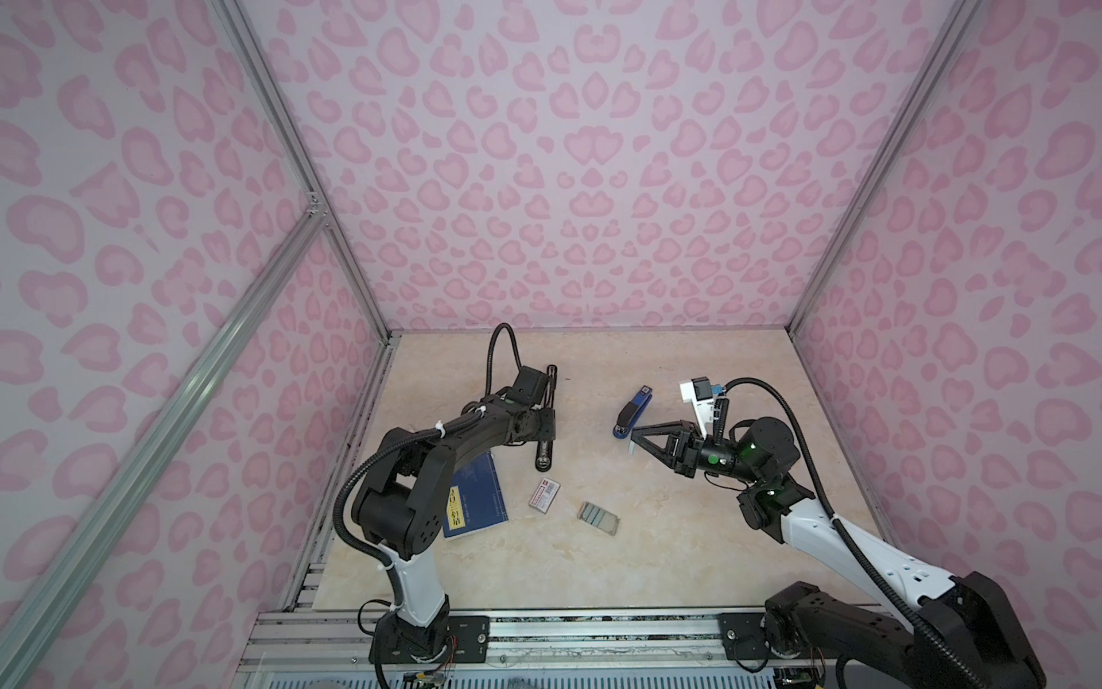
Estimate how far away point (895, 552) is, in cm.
48.9
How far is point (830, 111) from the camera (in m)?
0.838
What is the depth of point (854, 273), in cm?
102.8
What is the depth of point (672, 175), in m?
0.937
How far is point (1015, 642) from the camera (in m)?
0.416
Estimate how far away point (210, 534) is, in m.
0.674
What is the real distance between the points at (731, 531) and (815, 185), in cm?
77.1
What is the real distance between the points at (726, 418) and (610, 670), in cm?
47.2
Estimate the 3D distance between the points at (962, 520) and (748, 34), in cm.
94.1
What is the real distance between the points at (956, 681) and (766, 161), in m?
0.893
